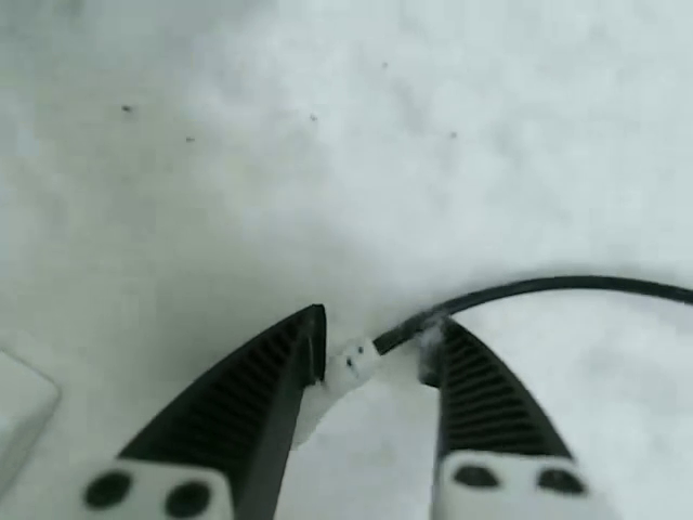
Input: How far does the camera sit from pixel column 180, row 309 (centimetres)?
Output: 12.0 centimetres
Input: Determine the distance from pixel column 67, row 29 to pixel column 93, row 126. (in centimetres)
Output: 1.9 centimetres
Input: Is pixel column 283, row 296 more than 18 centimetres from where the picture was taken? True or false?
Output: False
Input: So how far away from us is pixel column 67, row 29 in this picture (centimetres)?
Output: 9.9 centimetres
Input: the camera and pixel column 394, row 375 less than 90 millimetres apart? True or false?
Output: False
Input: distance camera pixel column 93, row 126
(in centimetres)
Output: 10.6 centimetres
